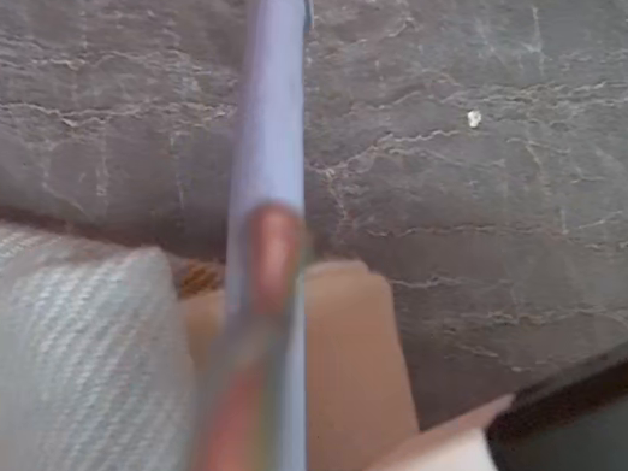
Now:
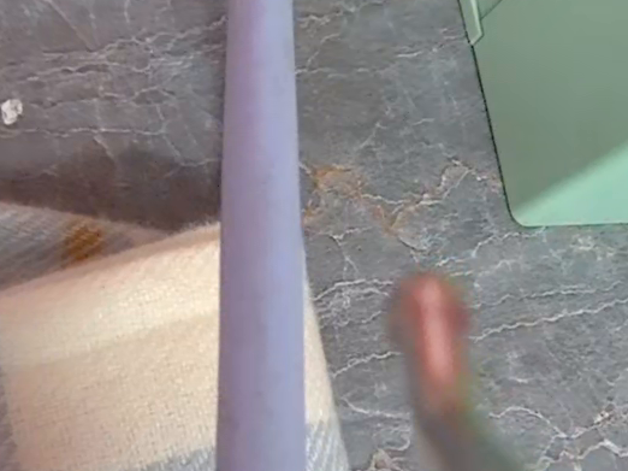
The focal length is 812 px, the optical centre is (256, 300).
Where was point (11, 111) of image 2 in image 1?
[474, 118]
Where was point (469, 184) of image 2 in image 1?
out of view
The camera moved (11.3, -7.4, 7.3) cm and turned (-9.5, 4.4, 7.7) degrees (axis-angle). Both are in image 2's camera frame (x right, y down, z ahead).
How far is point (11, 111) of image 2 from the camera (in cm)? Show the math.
Match in image 1: (474, 118)
Lens distortion: small, but non-square pixels can throw off triangulation
Depth by eye ≈ 22.1 cm
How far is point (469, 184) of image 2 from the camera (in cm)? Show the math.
Match in image 1: out of view, so can't triangulate
Depth by eye ≈ 27.2 cm
